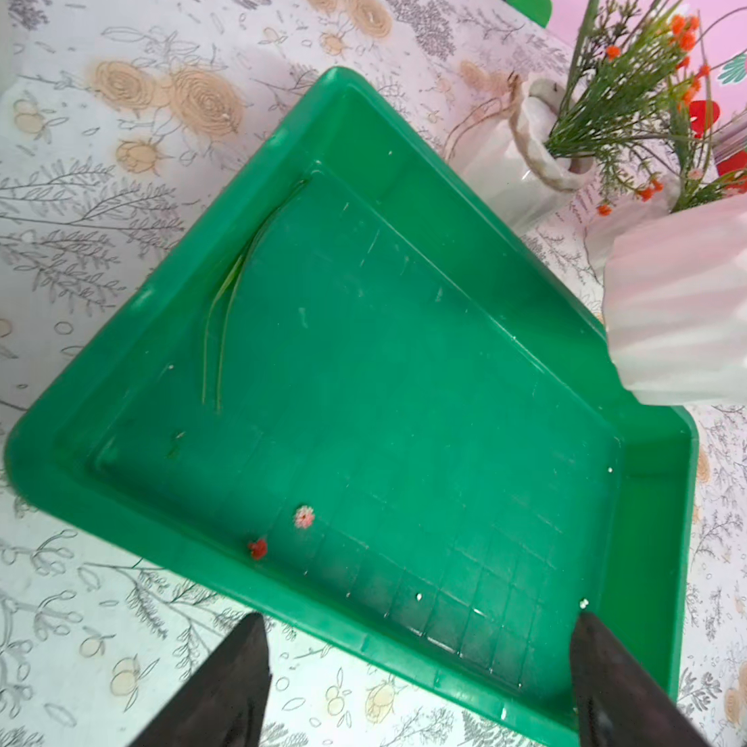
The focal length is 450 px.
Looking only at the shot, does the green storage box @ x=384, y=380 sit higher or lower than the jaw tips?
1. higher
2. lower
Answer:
1
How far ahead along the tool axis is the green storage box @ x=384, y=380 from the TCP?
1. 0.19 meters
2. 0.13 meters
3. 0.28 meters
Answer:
1
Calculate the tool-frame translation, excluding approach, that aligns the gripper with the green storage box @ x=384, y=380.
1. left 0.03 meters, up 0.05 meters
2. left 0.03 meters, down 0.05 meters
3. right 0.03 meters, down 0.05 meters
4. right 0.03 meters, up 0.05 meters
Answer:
2
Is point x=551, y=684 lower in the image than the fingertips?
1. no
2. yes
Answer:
2
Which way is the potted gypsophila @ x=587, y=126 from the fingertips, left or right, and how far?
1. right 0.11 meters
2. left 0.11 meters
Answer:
1
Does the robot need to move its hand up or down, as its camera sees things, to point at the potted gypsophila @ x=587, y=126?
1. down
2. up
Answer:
2
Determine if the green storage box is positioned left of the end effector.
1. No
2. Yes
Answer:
2
